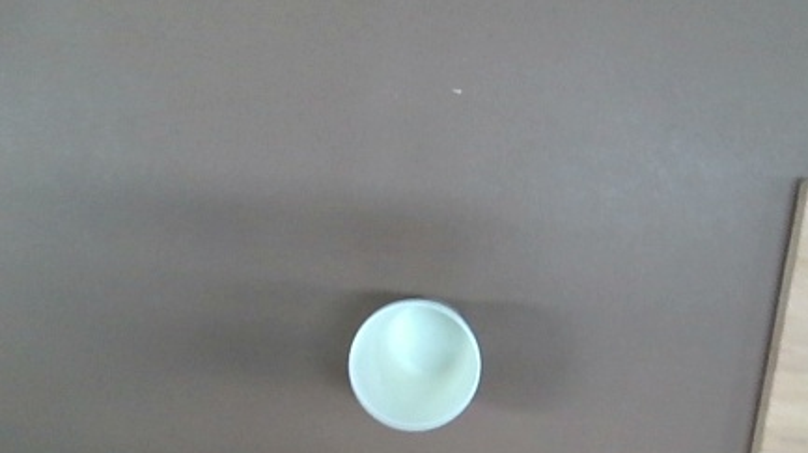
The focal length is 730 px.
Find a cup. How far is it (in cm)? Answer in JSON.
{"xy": [415, 351], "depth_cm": 49.1}
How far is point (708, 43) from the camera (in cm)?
44.9
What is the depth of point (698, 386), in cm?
48.8
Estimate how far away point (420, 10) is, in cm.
45.5
